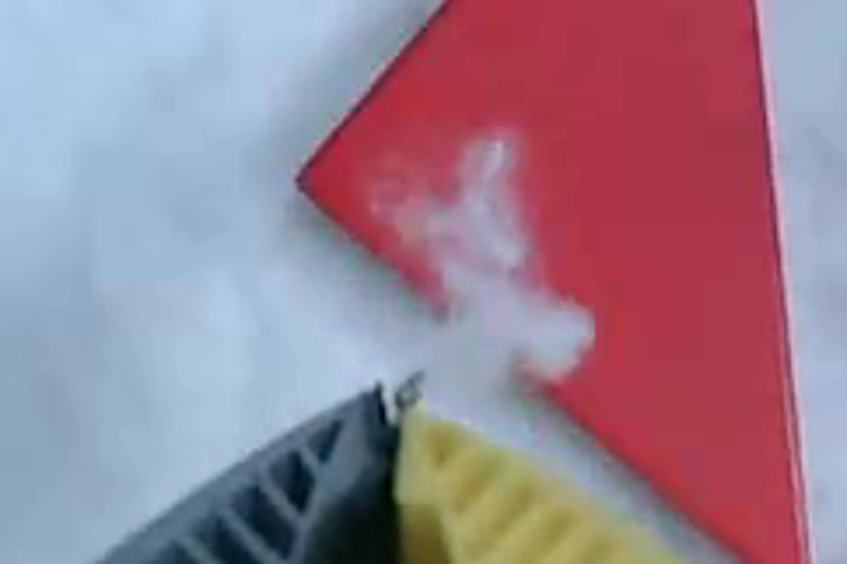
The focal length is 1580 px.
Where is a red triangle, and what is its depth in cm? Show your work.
Pixel: (610, 173)
Edge pixels: (306, 194), (770, 147)
Size in the image = sqrt((770 - 306)^2 + (194 - 147)^2) = 466 px
Physical size: about 4.9 cm
Depth = focal length * physical size / size in the image = 1580 * 4.9 / 466 = 16.6 cm
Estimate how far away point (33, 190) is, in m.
0.17
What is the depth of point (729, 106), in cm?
16.7
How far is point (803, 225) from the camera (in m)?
0.17
